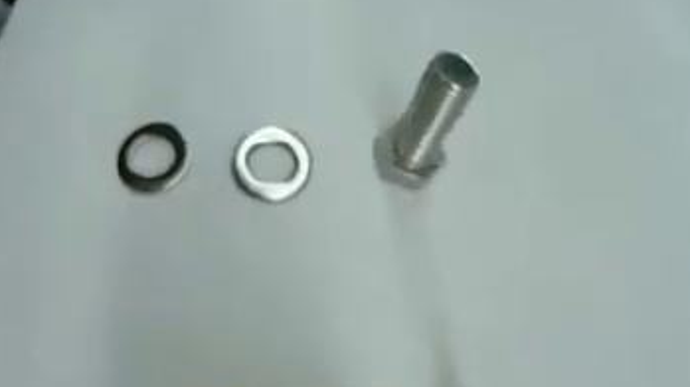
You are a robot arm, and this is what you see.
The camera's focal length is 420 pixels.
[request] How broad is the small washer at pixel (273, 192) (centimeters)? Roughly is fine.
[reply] About 3 centimeters.
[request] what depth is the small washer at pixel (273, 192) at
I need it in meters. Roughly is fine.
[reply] Maybe 0.18 meters.
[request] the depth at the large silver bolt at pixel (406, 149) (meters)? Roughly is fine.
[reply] I'd estimate 0.17 meters.
